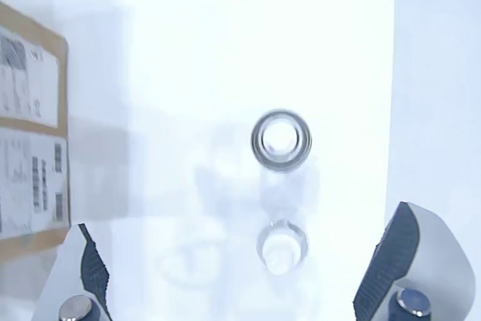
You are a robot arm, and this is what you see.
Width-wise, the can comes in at 4.4 centimetres.
